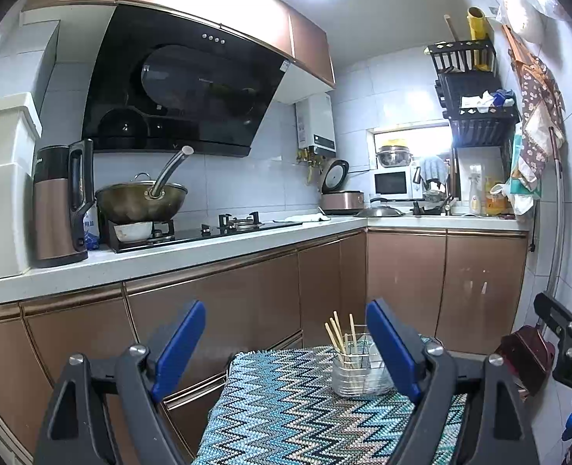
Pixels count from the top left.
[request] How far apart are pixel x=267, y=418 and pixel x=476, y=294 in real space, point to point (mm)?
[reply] ~1094 millimeters
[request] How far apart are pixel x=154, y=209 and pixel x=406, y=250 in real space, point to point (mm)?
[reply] ~1135 millimeters
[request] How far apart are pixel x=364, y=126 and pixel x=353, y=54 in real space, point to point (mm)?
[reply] ~683 millimeters
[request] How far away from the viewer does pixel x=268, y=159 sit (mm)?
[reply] ~1484 millimeters
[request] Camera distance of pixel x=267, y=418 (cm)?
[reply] ~38.3 centimeters
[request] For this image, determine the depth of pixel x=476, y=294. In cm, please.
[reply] ~86.9 centimeters
